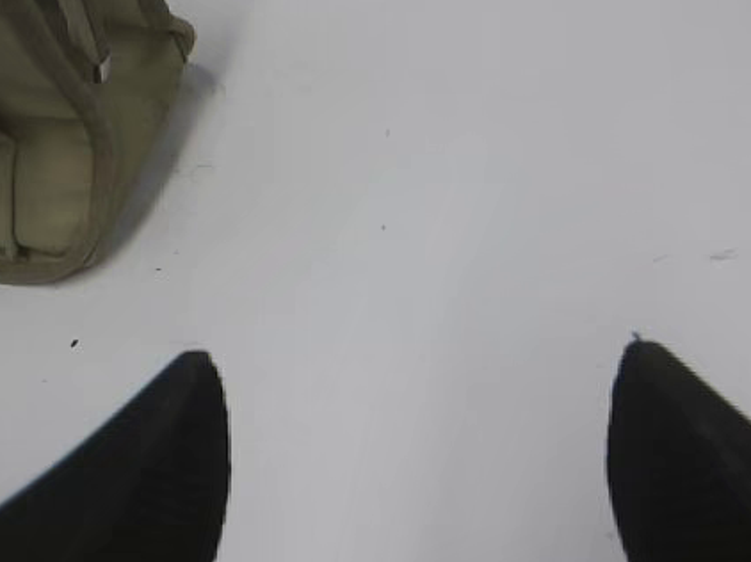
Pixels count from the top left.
Fingertips to the bag at (24, 50): how far?
A) 143 millimetres B) 261 millimetres
B
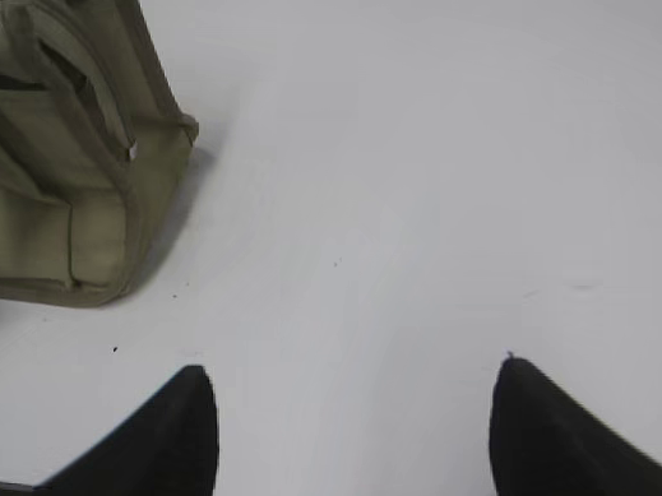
Fingertips to the bag at (73, 137): how far?
A) 532 millimetres B) 258 millimetres
B
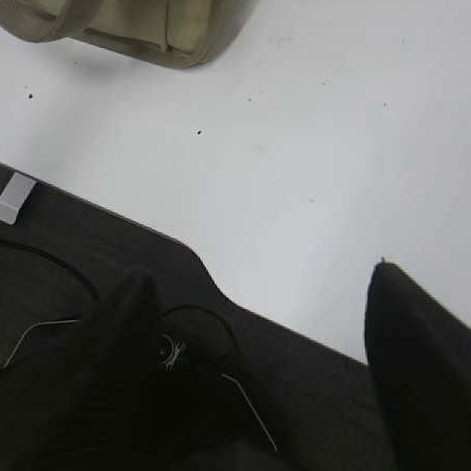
Fingertips to the bag at (162, 16): how far?
A) 525 millimetres B) 312 millimetres C) 884 millimetres
B
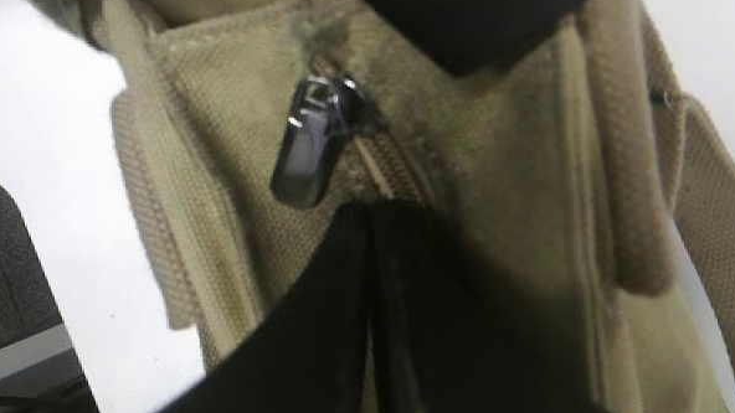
Fingertips to the zipper at (332, 113): how far?
A) 31 millimetres B) 16 millimetres
A
